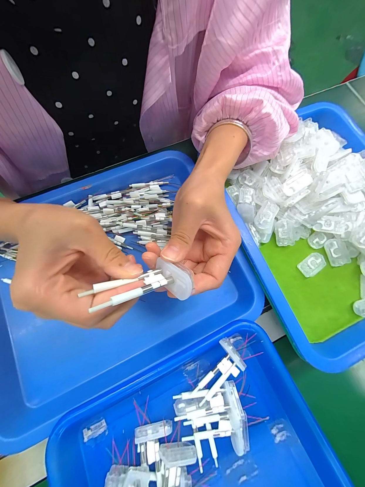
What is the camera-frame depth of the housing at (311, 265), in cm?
25.0
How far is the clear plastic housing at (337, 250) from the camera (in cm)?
24.9
